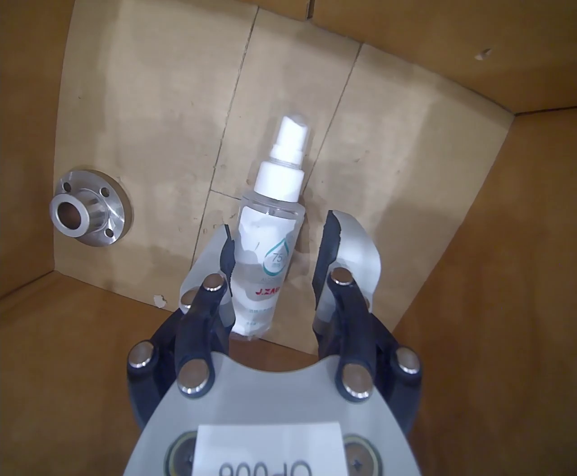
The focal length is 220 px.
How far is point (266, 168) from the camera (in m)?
0.117
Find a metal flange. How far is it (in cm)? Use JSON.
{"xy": [85, 213], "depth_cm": 13.6}
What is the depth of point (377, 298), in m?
0.172
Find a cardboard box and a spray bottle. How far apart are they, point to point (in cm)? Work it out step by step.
Cardboard box: pixel (406, 135), depth ≈ 13.3 cm
Spray bottle: pixel (266, 253), depth ≈ 12.1 cm
Offset across the image ≈ 11.5 cm
Depth offset = 13.3 - 12.1 = 1.2 cm
Distance = √(offset across the image² + depth offset²) = √(11.5² + 1.2²) = 11.6 cm
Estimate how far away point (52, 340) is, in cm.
12.6
